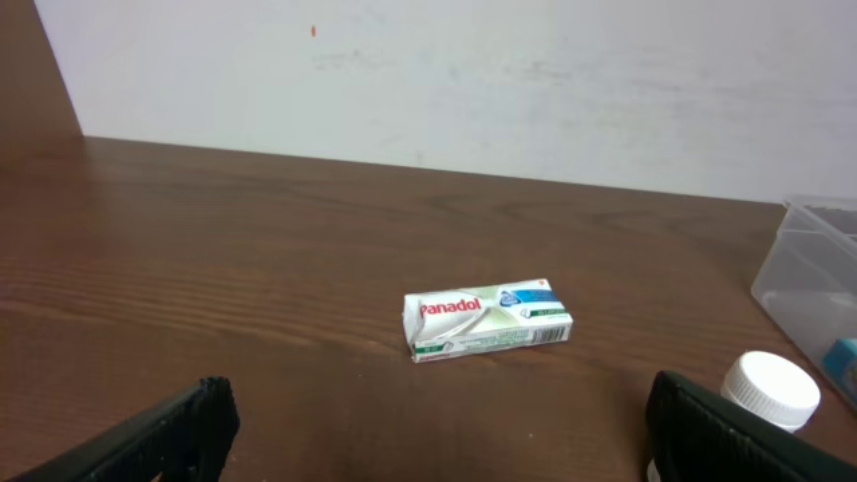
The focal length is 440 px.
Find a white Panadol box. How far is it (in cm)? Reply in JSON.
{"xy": [488, 323], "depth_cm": 31.7}
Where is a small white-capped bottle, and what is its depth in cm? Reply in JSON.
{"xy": [769, 392], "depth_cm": 17.3}
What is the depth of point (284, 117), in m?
0.591
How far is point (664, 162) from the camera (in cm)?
57.5
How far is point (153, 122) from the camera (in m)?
0.613
